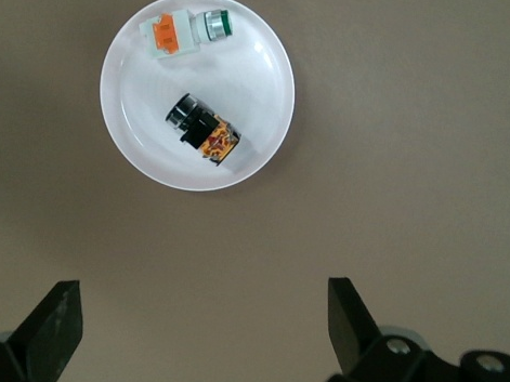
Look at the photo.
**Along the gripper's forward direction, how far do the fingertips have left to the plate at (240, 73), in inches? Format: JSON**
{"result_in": 9.6}

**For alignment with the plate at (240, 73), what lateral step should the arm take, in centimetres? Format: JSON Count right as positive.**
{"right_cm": 2.1}

